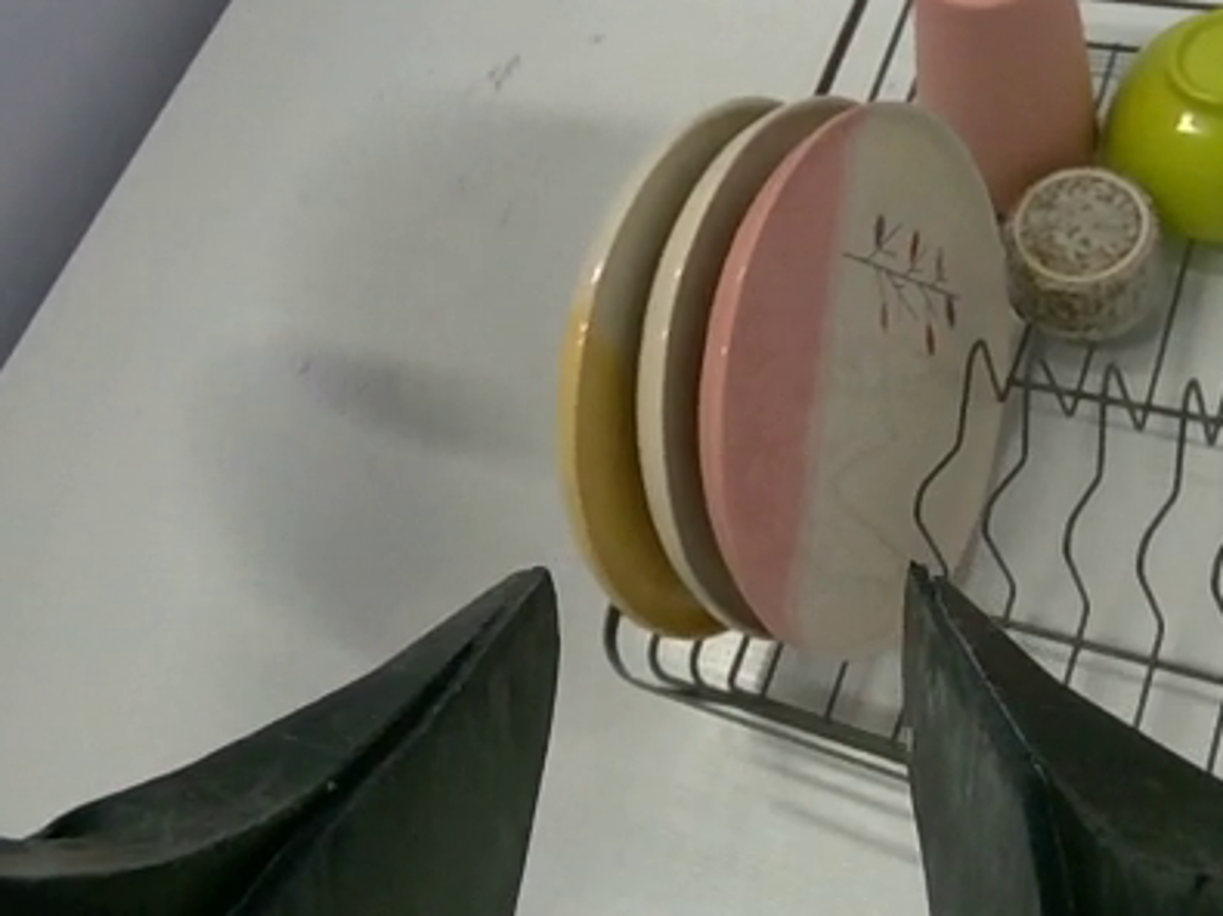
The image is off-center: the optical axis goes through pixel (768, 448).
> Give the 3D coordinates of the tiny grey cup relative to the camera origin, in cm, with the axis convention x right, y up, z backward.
(13.7, 9.1, -52.7)
